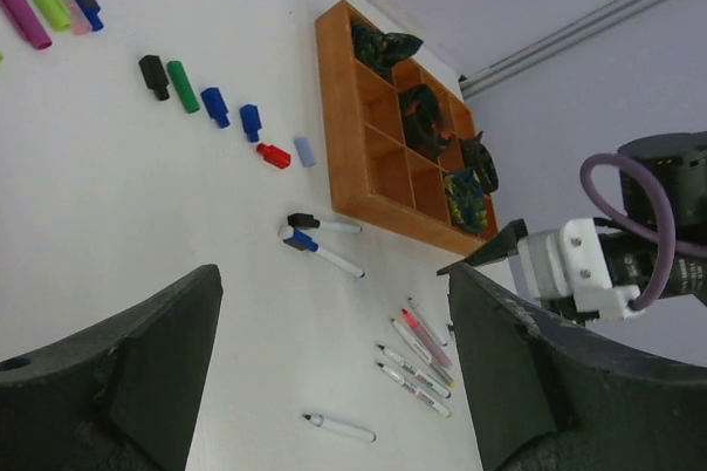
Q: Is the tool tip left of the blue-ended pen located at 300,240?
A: Nope
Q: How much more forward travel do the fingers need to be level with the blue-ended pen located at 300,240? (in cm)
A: Close to 15.9 centimeters.
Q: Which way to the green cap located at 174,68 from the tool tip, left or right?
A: My answer: left.
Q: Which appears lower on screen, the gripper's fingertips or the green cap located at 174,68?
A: In the image, the gripper's fingertips appear lower than the green cap located at 174,68.
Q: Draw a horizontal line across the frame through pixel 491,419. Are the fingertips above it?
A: Yep.
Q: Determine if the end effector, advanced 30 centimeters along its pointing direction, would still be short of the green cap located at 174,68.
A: Nope
